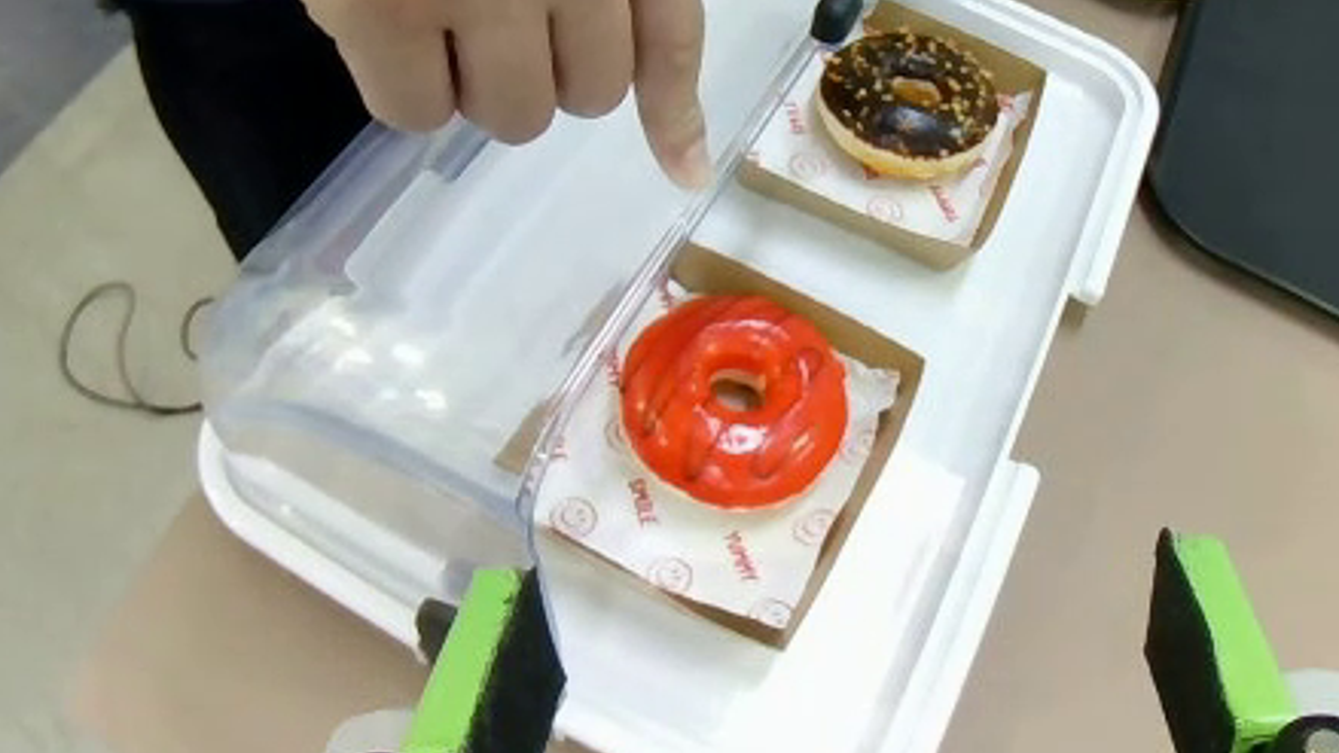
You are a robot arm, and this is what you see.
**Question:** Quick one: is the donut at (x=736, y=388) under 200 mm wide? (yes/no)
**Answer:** Yes

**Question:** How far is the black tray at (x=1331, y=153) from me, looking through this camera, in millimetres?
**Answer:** 632 mm

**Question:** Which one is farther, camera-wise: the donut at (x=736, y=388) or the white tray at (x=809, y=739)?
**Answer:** The donut

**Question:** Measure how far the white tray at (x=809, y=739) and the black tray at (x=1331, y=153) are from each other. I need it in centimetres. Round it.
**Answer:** 48 cm

